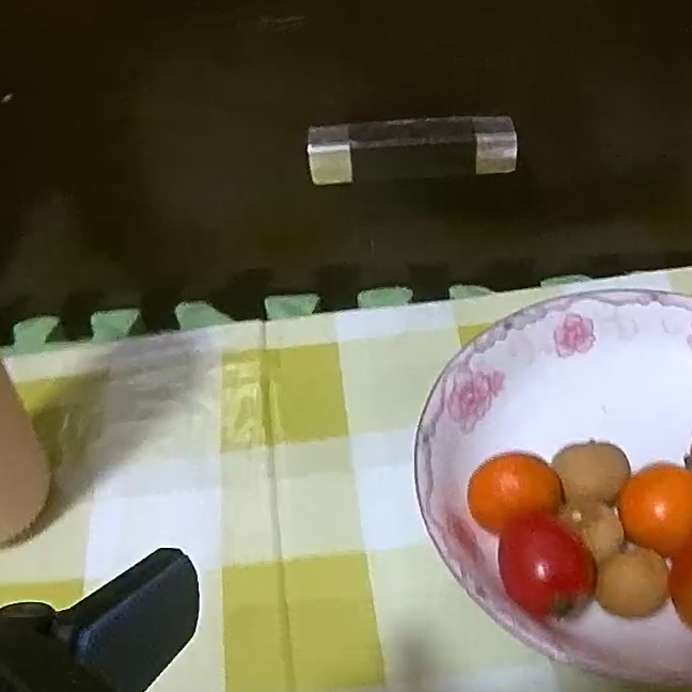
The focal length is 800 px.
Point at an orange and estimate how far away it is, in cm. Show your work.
Location: (660, 508)
Opposite edges: (645, 547), (679, 465)
Span in pixels = sqrt((679 - 645)**2 + (547 - 465)**2) = 89 px
Physical span ~ 3.1 cm
Distance from the camera = focal length * physical span / span in pixels = 800 * 3.1 / 89 = 27.9 cm
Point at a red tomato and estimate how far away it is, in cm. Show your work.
Location: (547, 571)
Opposite edges: (503, 528), (580, 605)
Span in pixels = sqrt((580 - 503)**2 + (605 - 528)**2) = 109 px
Physical span ~ 3.5 cm
Distance from the camera = focal length * physical span / span in pixels = 800 * 3.5 / 109 = 25.7 cm
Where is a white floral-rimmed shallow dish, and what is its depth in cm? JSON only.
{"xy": [635, 368], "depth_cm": 34.7}
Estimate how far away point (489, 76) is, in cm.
33.2
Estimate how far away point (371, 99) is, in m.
0.332
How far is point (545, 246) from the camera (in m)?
0.396
